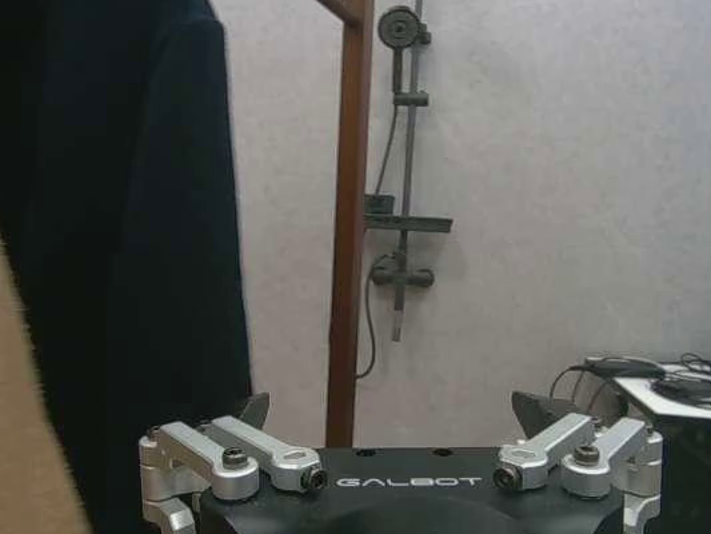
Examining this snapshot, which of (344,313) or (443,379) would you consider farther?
(443,379)

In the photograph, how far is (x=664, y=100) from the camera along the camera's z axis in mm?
1538

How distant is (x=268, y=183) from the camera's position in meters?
1.718

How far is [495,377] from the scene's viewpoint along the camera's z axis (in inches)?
65.12

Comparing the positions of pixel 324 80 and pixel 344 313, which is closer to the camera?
pixel 344 313

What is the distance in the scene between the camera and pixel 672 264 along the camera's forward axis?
1562mm

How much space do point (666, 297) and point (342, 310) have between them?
120.9 cm

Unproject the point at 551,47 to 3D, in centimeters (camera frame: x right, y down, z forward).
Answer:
(58.9, -65.8, 157.3)

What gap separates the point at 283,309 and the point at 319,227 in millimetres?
294

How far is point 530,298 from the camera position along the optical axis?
1.626 m

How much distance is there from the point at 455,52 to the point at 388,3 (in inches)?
10.08

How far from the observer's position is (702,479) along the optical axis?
132.6 centimetres

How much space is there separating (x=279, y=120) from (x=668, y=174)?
1205 millimetres

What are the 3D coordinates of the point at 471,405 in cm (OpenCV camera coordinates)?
(37.4, 44.5, 167.0)

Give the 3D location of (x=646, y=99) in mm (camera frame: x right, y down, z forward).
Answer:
(864, -497, 1545)

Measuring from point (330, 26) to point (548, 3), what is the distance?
66.2 cm

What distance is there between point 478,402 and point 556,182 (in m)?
0.732

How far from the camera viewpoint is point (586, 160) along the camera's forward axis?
157.9 cm

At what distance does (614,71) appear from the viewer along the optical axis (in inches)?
61.12

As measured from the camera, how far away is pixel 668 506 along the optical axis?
1386mm
